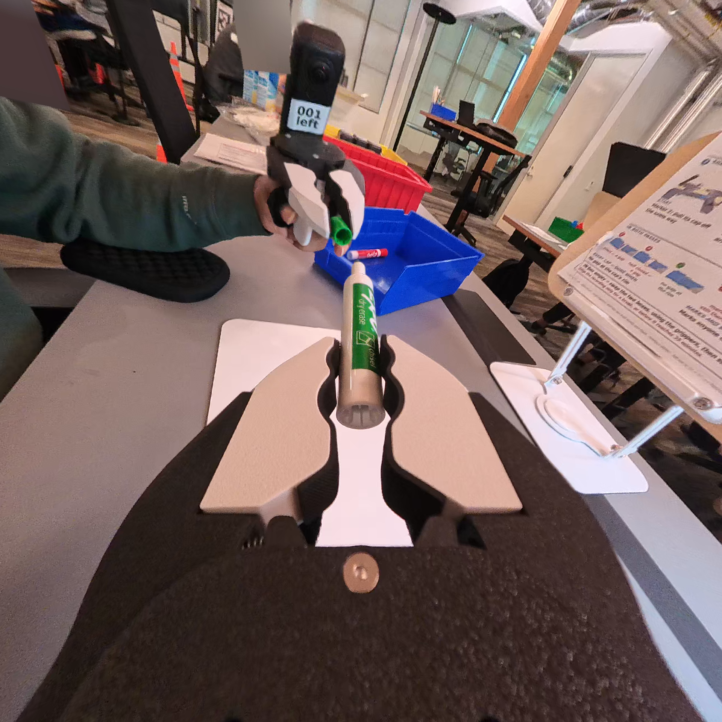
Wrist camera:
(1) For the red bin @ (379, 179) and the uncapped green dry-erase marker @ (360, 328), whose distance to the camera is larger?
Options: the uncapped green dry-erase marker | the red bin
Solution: the red bin
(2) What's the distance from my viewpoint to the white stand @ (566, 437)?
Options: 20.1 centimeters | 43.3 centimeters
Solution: 43.3 centimeters
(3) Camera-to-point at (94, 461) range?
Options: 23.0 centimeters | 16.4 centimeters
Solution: 23.0 centimeters
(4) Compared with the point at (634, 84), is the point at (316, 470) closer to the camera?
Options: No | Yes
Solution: Yes
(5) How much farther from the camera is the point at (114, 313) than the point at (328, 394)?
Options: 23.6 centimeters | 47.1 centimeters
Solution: 23.6 centimeters
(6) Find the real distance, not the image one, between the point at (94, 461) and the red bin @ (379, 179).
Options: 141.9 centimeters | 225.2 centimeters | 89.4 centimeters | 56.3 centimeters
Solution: 89.4 centimeters
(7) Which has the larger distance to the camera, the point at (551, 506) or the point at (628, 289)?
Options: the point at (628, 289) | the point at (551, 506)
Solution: the point at (628, 289)
